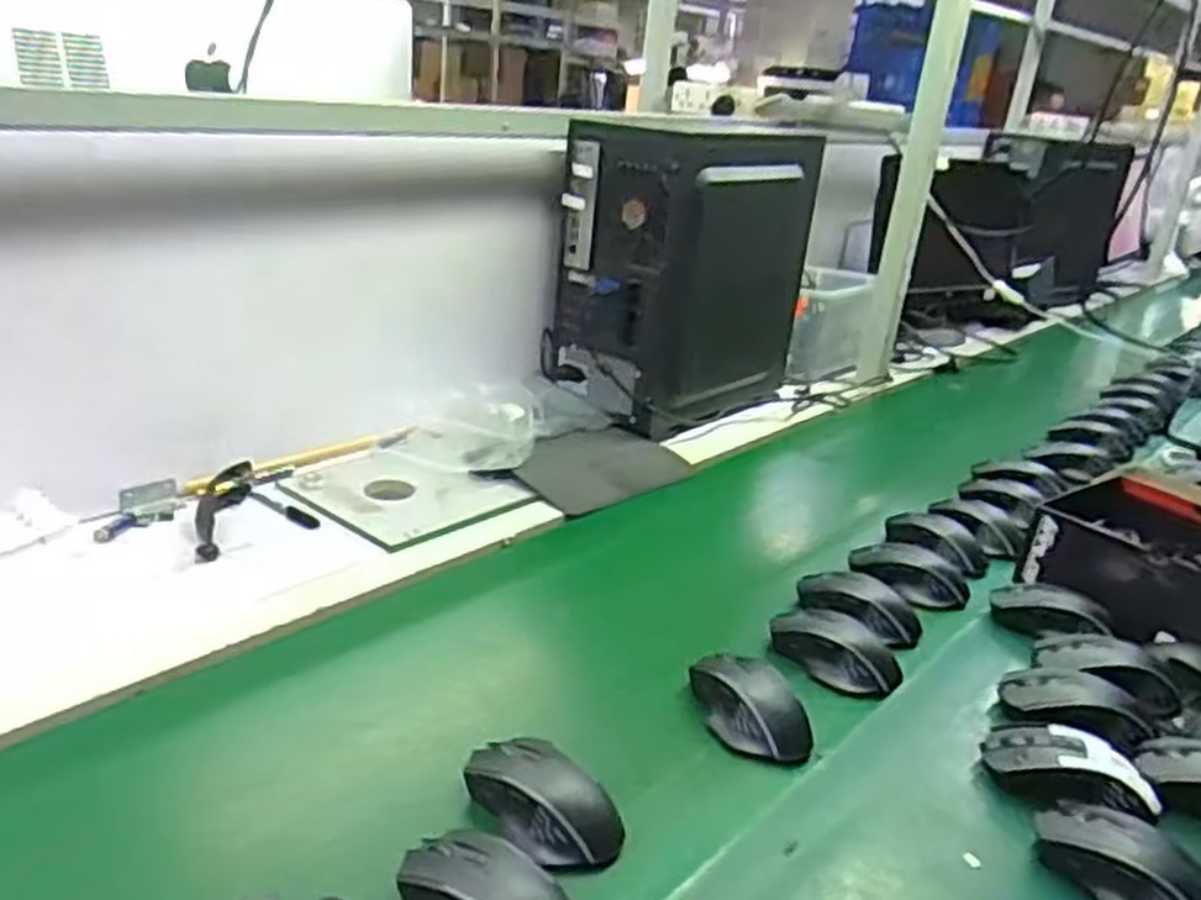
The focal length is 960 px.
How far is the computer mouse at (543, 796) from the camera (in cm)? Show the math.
Edge pixels: (474, 750), (614, 862)
Real span ≈ 11.8 cm
Span in pixels = sqrt((614 - 474)^2 + (862 - 750)^2) = 179 px
Depth = focal length * real span / span in pixels = 960 * 11.8 / 179 = 63.3 cm
